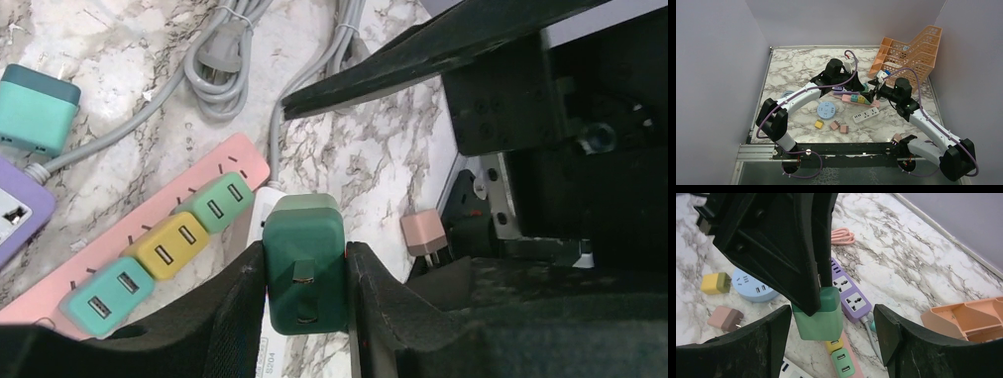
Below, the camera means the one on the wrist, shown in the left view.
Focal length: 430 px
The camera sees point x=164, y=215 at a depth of 29.2 centimetres.
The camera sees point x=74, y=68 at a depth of 30.0 centimetres.
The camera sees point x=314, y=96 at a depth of 14.1 centimetres.
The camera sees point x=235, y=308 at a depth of 9.7 centimetres.
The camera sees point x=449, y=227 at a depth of 50.6 centimetres.
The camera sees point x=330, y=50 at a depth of 43.1 centimetres.
